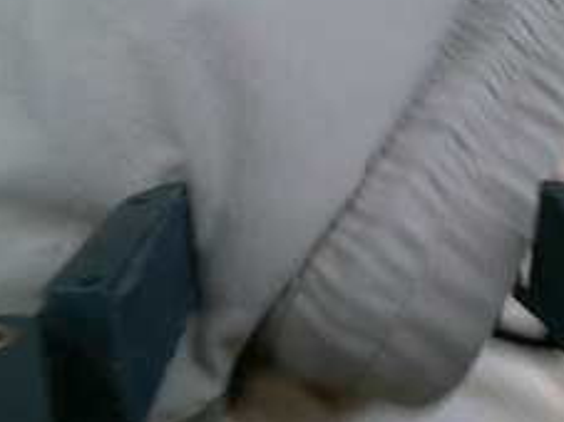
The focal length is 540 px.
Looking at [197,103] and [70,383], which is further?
[197,103]

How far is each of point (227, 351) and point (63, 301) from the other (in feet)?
0.13

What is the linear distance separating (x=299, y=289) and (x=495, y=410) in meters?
0.08

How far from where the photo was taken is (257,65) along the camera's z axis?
12.1 cm

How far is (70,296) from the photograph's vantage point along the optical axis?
0.07 metres

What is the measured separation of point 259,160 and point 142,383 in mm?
50

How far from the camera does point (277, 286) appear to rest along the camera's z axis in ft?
0.33

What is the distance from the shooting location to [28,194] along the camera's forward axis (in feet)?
0.33

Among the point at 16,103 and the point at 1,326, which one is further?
the point at 16,103

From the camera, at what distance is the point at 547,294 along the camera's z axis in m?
0.09

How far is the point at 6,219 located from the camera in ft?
0.32

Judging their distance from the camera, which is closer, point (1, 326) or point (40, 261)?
point (1, 326)

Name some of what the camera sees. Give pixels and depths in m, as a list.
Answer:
- gathered elastic waistband (448,242): 0.107 m

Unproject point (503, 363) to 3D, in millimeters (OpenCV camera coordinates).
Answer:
(61, 42, 148)

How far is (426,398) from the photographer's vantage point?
101 mm

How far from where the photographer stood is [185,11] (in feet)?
0.41

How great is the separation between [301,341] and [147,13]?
0.08 metres

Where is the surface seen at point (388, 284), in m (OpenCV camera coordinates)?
(0.020, 0.013, 0.100)
